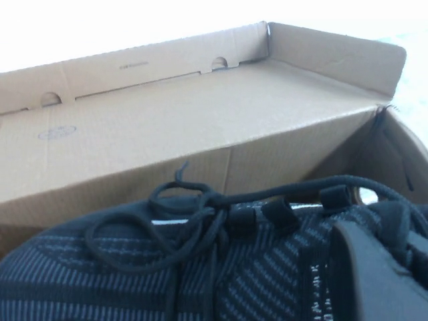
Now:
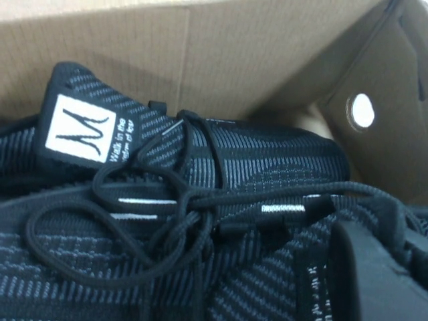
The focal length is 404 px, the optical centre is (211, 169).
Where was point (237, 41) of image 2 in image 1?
[264, 160]
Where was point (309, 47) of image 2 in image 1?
[318, 155]
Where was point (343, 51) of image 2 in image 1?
[345, 154]
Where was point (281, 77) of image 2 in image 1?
[299, 177]
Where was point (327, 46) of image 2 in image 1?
[331, 153]
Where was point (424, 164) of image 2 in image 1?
hidden
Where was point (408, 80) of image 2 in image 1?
[397, 176]
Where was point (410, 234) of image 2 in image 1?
on the gripper
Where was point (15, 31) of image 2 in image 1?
[117, 179]
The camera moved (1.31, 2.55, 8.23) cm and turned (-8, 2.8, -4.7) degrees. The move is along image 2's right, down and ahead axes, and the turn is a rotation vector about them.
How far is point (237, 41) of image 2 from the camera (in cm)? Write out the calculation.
In image 1: (264, 160)
Lens distortion: small
Without the rotation = (264, 160) rotated by (8, -2.8, 4.7) degrees = (247, 107)
Disparity in y = 107 - 41 = 66 px
Pixels from centre = 107 - 169 = -62 px
Depth = (focal length * move down - pixels from centre * move ahead) / disparity = (404 * 2.55 - (-62) * 8.23) / 66 = (1030.2 - (-510.26)) / 66 = 1540.46 / 66 = 23.3 cm
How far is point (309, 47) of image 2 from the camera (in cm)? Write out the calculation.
In image 1: (318, 155)
Lens distortion: small
Without the rotation = (318, 155) rotated by (8, -2.8, 4.7) degrees = (301, 107)
Disparity in y = 107 - 47 = 60 px
Pixels from centre = 107 - 169 = -62 px
Depth = (focal length * move down - pixels from centre * move ahead) / disparity = (404 * 2.55 - (-62) * 8.23) / 60 = (1030.2 - (-510.26)) / 60 = 1540.46 / 60 = 25.7 cm
